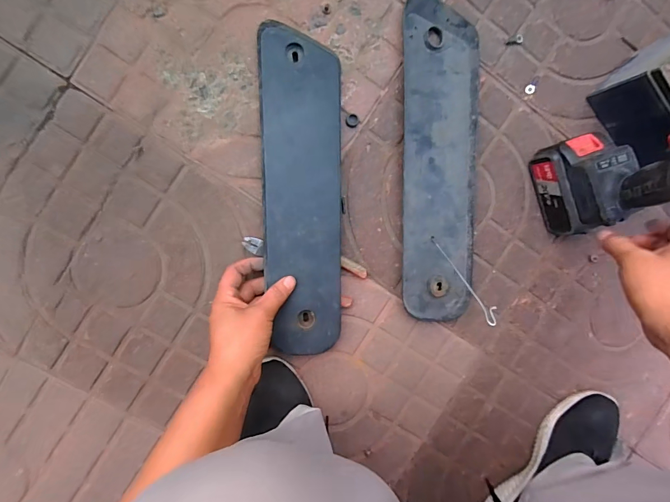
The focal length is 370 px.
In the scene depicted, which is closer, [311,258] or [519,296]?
[311,258]

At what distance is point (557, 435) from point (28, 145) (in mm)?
740

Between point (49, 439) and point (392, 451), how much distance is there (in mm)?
419

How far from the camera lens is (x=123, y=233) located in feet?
1.402

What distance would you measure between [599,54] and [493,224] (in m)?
0.264

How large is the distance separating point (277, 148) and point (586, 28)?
42.9cm

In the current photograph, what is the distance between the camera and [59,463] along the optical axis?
0.443m

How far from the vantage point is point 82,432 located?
44.2 cm

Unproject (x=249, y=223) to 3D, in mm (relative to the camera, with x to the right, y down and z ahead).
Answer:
(-103, -33, 448)

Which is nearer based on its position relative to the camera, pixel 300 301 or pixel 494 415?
pixel 300 301

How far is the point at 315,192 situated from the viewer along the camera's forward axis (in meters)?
0.426

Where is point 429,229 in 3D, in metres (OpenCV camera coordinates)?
(0.119, -0.027, 0.465)

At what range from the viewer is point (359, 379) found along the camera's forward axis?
48.6cm

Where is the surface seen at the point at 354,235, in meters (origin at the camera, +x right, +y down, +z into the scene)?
(0.025, -0.019, 0.464)

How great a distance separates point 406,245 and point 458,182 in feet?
0.342

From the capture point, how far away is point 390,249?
470 mm

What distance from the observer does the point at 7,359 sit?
422mm

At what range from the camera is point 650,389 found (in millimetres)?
546

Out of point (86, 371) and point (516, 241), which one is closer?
point (86, 371)

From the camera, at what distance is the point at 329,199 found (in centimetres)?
42.9

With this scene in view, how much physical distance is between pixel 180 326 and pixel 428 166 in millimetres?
360
